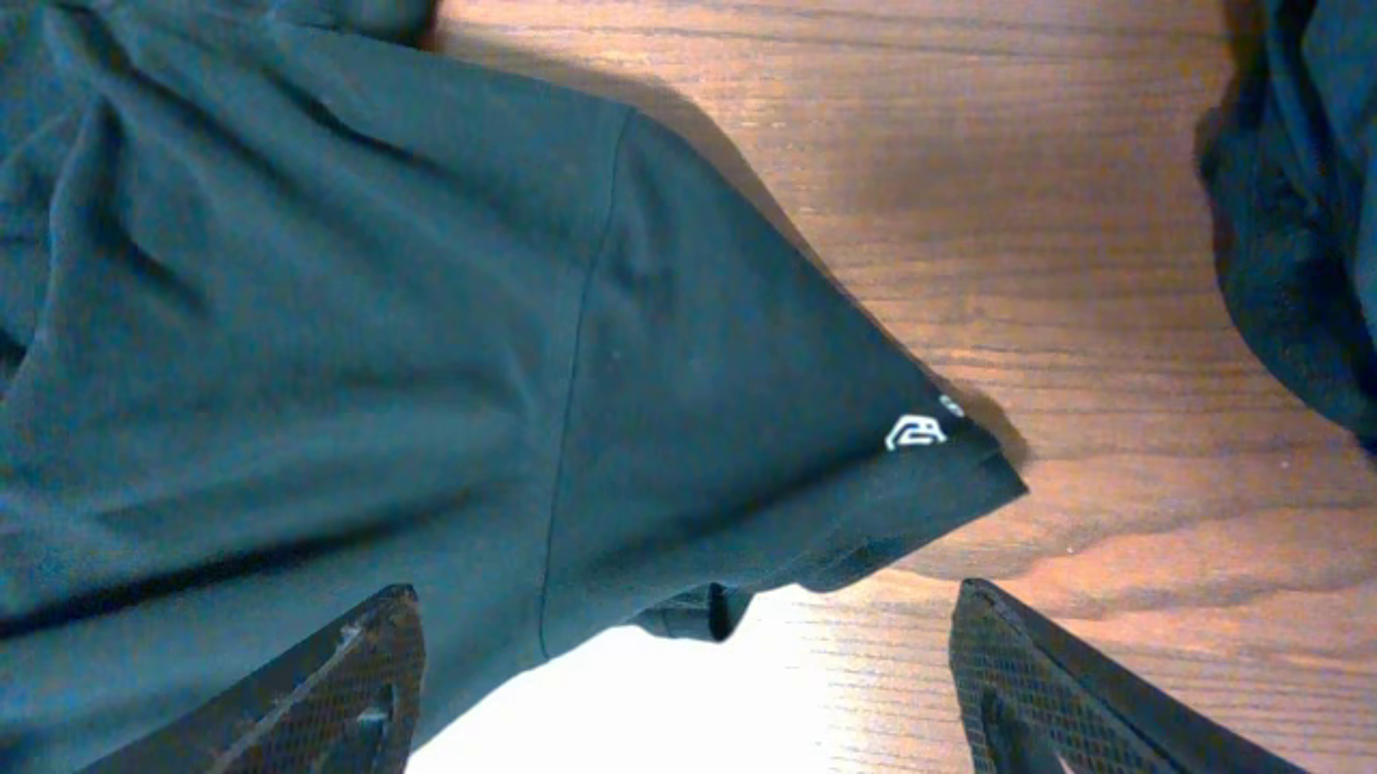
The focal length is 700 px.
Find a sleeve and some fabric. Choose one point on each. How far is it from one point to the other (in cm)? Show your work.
Sleeve: pixel (777, 459), depth ≈ 23.4 cm
Fabric: pixel (1294, 151), depth ≈ 19.1 cm
Difference in the image plane ≈ 16.4 cm
Depth difference = 23.4 - 19.1 = 4.3 cm
Distance = √(difference in the image plane² + depth difference²) = √(16.4² + 4.3²) = 17.0 cm
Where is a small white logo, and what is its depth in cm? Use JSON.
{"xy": [915, 431], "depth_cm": 22.9}
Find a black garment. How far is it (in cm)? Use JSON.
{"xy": [427, 347], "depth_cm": 25.8}
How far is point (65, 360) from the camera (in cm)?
26.4
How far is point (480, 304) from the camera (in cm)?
25.6
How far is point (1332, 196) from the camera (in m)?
0.179
